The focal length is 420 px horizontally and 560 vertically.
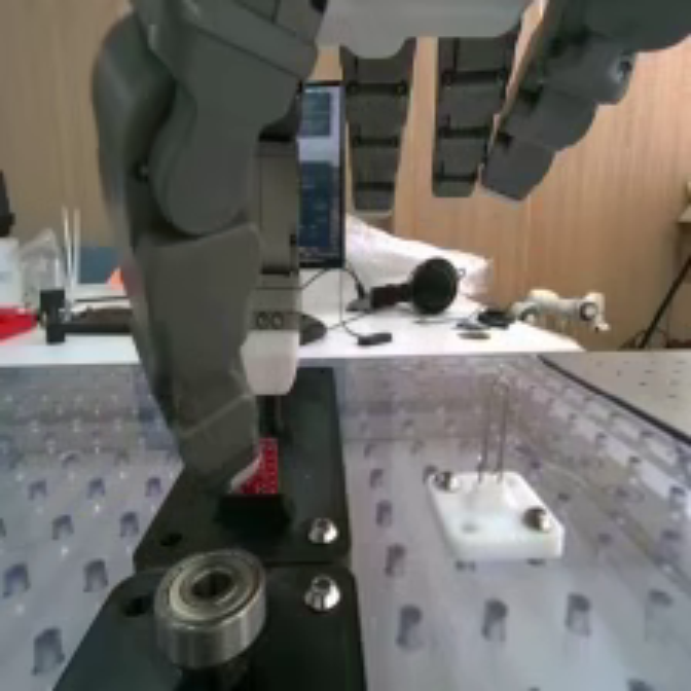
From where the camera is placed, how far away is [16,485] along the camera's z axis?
0.609 feet

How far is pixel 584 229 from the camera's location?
264.4cm

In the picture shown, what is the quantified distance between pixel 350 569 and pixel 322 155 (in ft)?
3.017

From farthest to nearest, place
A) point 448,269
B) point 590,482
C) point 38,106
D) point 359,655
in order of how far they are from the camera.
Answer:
1. point 38,106
2. point 448,269
3. point 590,482
4. point 359,655

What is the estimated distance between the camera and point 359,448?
0.710 ft

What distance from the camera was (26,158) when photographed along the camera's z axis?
251.7 centimetres

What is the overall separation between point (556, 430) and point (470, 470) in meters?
0.071

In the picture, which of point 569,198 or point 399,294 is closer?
point 399,294

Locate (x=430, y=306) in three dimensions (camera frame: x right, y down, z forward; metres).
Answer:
(0.181, -0.063, 0.953)

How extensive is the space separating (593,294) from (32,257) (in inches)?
103.10

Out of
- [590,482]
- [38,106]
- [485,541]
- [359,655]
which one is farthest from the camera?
[38,106]

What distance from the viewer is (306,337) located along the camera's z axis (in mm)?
725

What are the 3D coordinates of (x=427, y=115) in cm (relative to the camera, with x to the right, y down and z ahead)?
(45.1, -100.6, 246.2)

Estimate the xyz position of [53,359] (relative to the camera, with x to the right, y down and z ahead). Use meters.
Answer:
(-0.460, 0.018, 0.651)

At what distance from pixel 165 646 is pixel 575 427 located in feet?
0.734

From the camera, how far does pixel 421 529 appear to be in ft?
0.512

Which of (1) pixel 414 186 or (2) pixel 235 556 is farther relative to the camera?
(1) pixel 414 186

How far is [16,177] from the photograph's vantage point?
2.532m

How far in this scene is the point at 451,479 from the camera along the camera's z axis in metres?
0.168

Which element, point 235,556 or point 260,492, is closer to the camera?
point 235,556

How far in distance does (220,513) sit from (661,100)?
3.326 meters

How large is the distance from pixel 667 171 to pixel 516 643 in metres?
3.298

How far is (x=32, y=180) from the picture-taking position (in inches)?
99.69
